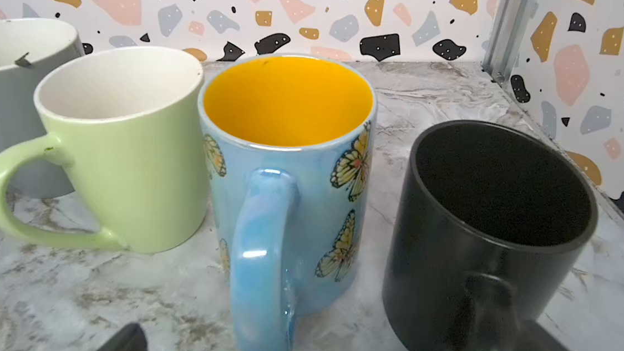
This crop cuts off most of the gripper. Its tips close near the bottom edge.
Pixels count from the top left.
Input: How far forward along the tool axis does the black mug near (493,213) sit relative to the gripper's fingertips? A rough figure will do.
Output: 11cm or so.
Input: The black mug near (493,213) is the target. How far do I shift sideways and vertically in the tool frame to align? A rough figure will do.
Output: It's 9cm right and 5cm down.
